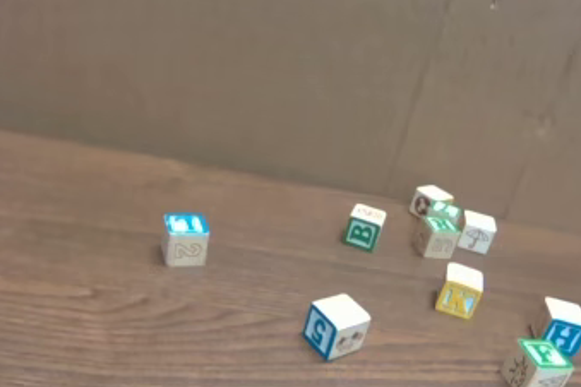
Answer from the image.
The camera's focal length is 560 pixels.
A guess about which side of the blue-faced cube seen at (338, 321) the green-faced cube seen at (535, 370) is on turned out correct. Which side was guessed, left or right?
right
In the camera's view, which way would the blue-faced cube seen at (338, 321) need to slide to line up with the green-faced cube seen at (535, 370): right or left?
right
